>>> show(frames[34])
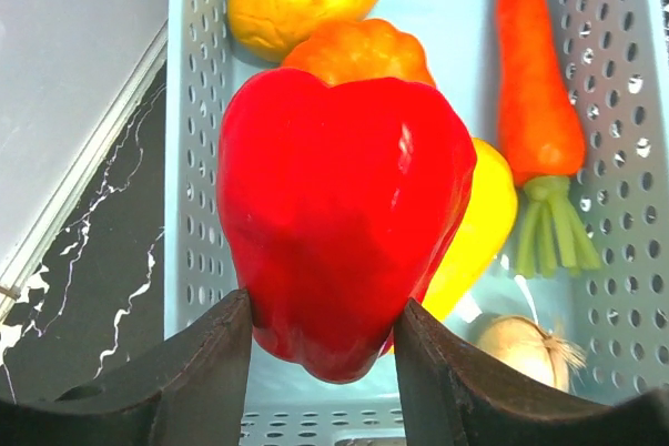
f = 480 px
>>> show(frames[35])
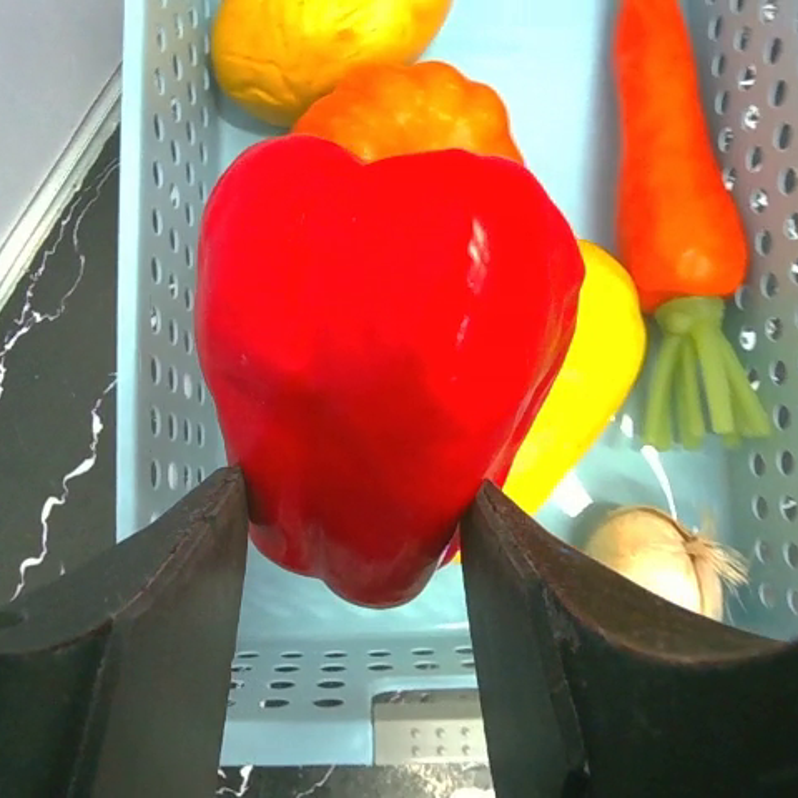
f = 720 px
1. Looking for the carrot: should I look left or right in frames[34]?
right
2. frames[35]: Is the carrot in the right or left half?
right
